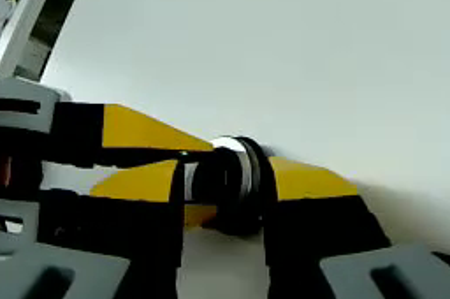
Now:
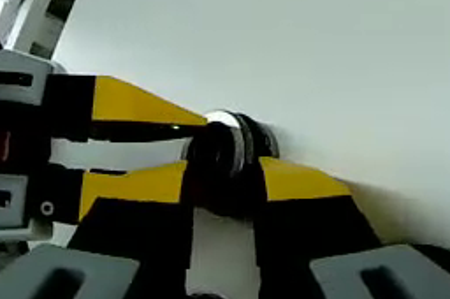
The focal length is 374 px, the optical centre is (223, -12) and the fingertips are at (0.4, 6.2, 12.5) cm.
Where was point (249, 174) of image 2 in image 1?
[257, 194]
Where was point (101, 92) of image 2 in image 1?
[110, 120]
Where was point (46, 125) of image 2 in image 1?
[55, 152]
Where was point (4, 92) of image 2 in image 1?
[10, 119]
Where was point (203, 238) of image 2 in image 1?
[210, 255]
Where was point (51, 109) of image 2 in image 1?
[60, 137]
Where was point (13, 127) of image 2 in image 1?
[16, 153]
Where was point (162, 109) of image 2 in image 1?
[171, 136]
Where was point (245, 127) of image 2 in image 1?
[250, 151]
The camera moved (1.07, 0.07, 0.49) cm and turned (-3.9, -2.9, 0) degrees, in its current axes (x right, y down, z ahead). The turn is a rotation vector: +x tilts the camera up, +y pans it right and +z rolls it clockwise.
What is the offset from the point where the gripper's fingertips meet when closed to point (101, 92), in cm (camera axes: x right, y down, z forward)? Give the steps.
In image 1: (110, 120)
Lens distortion: large, but it has little effect on this depth
With the camera's turn undone = (110, 120) rotated by (3.9, 2.9, 0) degrees = (133, 90)
Shift in x = 133 - 101 = 32 px
Pixels from centre = 133 - 223 = -90 px
Depth = (focal length * move right - pixels from centre * move ahead) / shift = (374 * 1.07 - (-90) * 0.49) / 32 = (400.18 - (-44.1)) / 32 = 444.28 / 32 = 13.9 cm
Right of the camera: about -4.9 cm
Down from the camera: about 4.1 cm
From the fingertips = (right, down, depth) - fingertips = (-4.9, 4.1, 13.9) - (0.4, 6.2, 12.5) = (-5.3, -2.1, 1.4) cm
Between the fingers? no
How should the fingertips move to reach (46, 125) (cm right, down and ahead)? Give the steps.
In image 1: (55, 152)
Lens distortion: large, but it has little effect on this depth
With the camera's turn undone = (55, 152) rotated by (3.9, 2.9, 0) degrees = (81, 119)
Shift in x = 81 - 46 = 35 px
Pixels from centre = 81 - 223 = -142 px
Depth = (focal length * move right - pixels from centre * move ahead) / shift = (374 * 1.07 - (-142) * 0.49) / 35 = (400.18 - (-69.58)) / 35 = 469.76 / 35 = 13.4 cm
Right of the camera: about -7.3 cm
Down from the camera: about 5.6 cm
From the fingertips = (right, down, depth) - fingertips = (-7.3, 5.6, 13.4) - (0.4, 6.2, 12.5) = (-7.7, -0.6, 0.9) cm
Between the fingers? no
